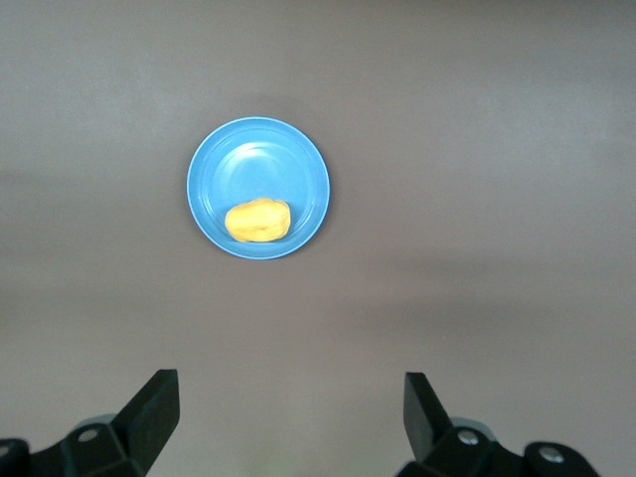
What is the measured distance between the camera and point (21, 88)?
52.3 centimetres

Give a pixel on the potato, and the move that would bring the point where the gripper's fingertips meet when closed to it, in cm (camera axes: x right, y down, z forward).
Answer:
(257,221), offset (-7.3, -8.5, 35.3)

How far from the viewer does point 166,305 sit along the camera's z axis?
585 millimetres

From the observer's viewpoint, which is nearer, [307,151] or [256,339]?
[307,151]

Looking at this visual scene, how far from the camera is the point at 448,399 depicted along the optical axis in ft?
2.06

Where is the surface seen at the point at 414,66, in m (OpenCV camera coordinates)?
(0.133, -0.245, 0.538)

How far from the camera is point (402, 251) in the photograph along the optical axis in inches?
22.99

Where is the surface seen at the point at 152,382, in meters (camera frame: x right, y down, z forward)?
(-0.060, 0.051, 0.136)

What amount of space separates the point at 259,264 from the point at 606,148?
0.55 metres

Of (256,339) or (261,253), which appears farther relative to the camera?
(256,339)

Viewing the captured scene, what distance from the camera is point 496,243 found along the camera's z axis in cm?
58.7

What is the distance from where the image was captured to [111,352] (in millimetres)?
595

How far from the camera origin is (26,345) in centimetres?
58.7

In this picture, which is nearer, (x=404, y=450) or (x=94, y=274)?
(x=94, y=274)

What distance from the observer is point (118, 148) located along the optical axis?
54.2 cm

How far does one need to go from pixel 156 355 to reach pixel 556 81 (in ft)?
2.38

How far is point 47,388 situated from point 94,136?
1.314 ft

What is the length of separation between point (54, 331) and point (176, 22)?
49.0 cm
